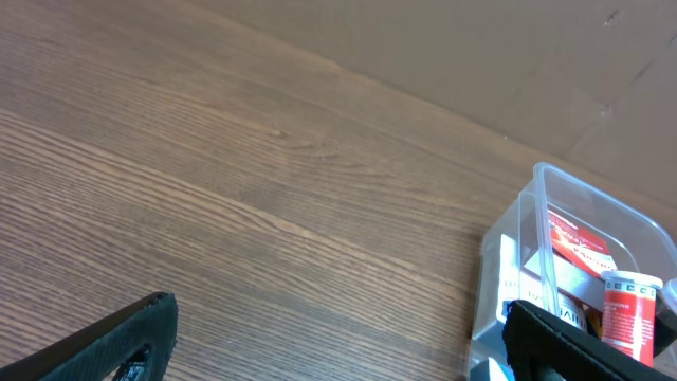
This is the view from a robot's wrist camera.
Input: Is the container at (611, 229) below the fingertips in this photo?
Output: no
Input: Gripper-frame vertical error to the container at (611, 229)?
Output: down: 9.7 centimeters
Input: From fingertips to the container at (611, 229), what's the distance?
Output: 33.4 centimeters
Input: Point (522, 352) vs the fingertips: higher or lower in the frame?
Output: lower
